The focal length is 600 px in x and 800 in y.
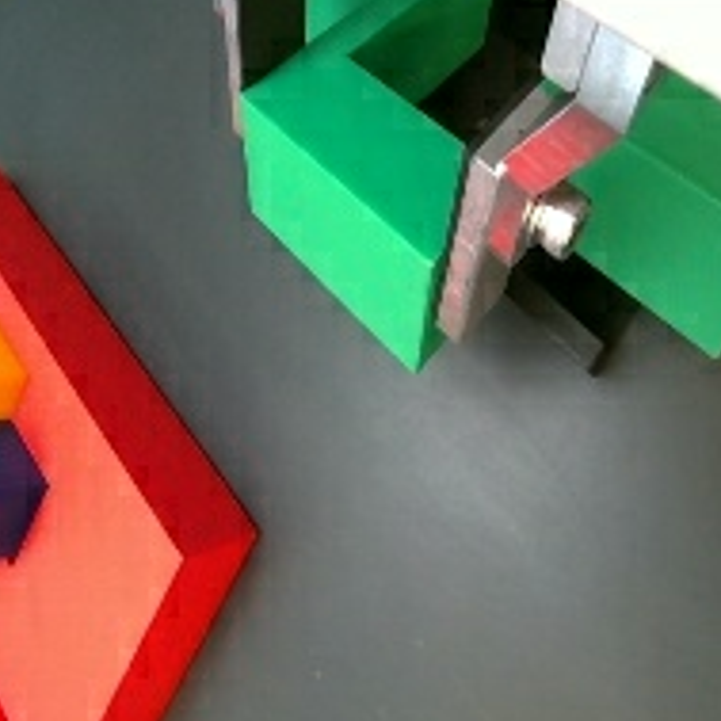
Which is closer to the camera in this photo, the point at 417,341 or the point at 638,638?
the point at 417,341

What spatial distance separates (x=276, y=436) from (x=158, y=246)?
97 millimetres

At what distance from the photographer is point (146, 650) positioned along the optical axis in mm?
222

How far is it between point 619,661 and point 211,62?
0.251 m

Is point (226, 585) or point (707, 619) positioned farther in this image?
point (226, 585)

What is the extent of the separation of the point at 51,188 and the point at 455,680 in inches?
10.91

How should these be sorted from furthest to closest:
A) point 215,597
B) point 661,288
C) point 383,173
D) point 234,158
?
point 234,158, point 215,597, point 661,288, point 383,173

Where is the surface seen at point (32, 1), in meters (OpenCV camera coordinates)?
(-0.195, -0.160, 0.332)

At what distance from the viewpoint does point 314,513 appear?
248 mm

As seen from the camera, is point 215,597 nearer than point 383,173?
No

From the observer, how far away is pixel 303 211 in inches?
6.24

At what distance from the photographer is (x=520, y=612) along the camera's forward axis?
0.216 meters

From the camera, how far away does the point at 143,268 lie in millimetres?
289

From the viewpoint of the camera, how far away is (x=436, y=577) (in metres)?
0.228

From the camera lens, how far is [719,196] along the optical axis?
5.73 inches

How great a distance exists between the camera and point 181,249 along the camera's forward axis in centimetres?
28.1

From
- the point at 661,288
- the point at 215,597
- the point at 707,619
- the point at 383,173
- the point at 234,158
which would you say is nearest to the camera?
the point at 383,173

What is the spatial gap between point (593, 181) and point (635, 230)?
0.015 meters

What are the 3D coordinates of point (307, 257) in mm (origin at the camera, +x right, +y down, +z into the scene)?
(-15, -22, 168)

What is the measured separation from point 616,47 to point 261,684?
8.96 inches

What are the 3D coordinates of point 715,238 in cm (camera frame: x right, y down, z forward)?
(8.7, -2.3, 15.0)

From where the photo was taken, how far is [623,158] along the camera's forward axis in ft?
0.510

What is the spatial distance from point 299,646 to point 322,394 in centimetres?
7.8
